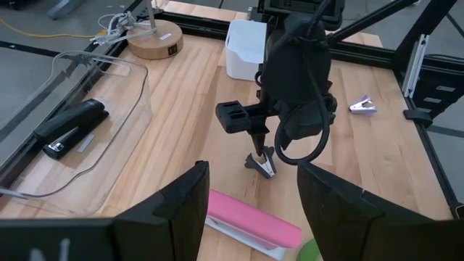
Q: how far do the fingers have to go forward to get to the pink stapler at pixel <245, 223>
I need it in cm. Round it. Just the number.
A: 14
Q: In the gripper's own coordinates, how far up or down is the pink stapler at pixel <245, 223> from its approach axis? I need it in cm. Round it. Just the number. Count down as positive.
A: 15
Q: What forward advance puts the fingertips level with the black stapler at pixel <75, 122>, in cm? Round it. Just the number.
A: 29
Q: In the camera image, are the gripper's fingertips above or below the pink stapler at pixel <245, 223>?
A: above
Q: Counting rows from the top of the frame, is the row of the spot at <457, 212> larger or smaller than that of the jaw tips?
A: larger
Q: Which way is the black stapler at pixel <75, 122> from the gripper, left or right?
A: left
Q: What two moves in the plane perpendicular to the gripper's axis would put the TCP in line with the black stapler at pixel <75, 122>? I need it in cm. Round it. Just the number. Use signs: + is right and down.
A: (-29, 7)
